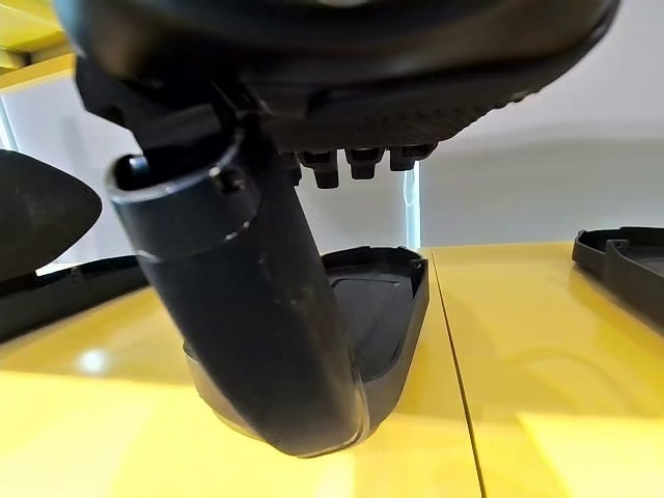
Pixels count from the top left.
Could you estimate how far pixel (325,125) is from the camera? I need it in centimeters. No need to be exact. 7
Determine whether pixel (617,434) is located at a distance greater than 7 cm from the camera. Yes
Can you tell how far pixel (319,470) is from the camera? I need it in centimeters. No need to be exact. 14
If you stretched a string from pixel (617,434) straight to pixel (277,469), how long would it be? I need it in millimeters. 161
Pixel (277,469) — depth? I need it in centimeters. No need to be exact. 15
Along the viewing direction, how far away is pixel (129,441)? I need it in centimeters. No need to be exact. 17
